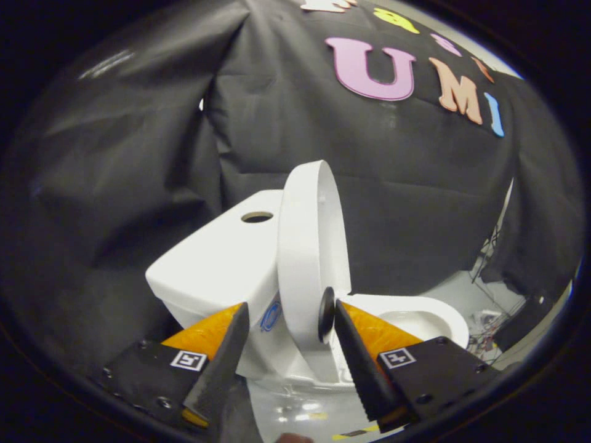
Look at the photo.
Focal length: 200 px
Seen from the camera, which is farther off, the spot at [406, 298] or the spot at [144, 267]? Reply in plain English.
The spot at [406, 298], I'd say.

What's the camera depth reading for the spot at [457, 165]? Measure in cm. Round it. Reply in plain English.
56 cm.

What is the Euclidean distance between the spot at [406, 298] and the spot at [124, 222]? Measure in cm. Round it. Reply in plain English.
66 cm

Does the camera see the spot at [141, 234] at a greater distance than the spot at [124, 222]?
Yes

